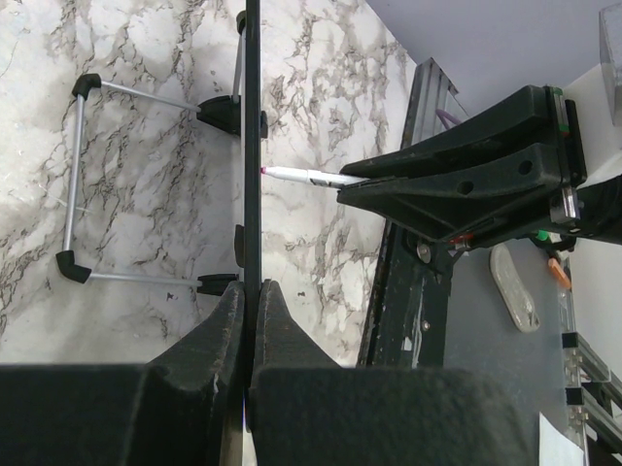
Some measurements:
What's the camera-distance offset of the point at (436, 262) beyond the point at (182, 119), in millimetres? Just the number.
223

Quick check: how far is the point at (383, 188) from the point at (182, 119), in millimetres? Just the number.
198

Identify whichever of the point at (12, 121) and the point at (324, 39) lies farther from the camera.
point at (324, 39)

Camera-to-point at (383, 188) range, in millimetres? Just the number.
270

